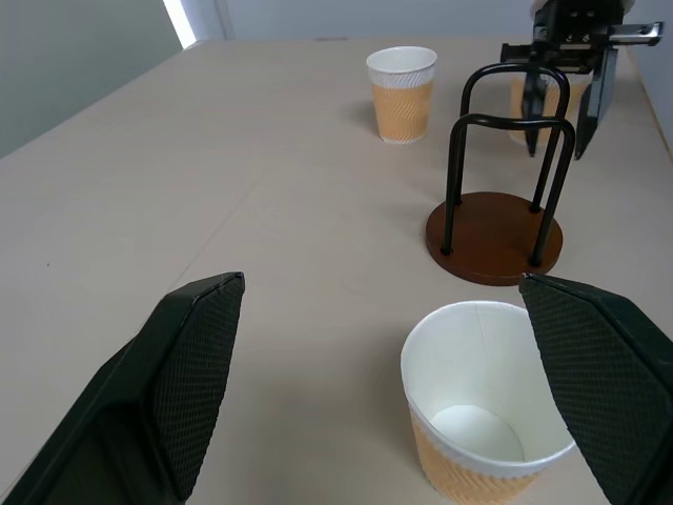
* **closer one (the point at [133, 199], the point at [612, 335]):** point at [612, 335]
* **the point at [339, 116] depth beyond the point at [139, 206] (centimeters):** 8.5
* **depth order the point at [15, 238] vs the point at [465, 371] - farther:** point at [15, 238]
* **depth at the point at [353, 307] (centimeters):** 30.3
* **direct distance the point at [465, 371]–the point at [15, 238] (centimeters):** 45.7
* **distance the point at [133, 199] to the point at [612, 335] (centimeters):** 46.4
